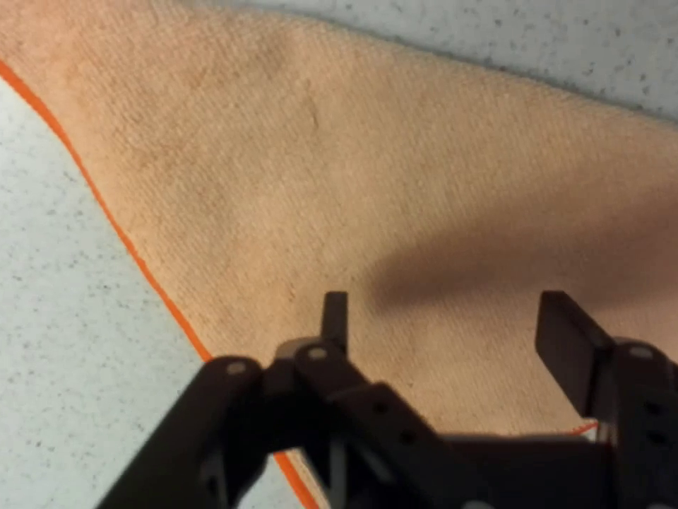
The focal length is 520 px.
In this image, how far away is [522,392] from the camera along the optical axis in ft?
0.693

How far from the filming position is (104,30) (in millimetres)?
160

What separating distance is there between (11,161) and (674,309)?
24.4 cm

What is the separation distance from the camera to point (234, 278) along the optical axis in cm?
19.7

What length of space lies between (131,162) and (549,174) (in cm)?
14.2

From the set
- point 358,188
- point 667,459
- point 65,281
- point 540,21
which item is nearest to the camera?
point 667,459

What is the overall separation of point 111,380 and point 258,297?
7.8 centimetres

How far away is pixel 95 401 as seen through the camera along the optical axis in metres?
0.226

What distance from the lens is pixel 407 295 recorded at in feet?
0.641

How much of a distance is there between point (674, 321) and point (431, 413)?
0.329ft

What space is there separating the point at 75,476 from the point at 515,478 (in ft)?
0.764

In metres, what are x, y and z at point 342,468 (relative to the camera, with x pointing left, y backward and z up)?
(-0.001, -0.103, -0.043)

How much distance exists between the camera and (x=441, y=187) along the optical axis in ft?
0.580

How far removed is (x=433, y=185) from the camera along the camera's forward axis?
176mm

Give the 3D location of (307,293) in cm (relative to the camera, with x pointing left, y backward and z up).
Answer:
(1.2, -19.8, -1.5)

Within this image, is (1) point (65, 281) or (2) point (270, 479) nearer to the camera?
(1) point (65, 281)

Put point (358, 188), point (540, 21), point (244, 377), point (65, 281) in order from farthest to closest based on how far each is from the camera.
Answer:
point (65, 281) → point (358, 188) → point (540, 21) → point (244, 377)

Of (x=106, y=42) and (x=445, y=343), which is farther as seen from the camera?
(x=445, y=343)

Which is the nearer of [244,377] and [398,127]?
[244,377]

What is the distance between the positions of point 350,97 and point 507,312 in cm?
9.9

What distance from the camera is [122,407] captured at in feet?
0.743

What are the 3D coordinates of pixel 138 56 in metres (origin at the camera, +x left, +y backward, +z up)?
(0.063, -0.163, 0.062)

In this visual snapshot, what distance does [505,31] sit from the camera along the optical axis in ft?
0.514
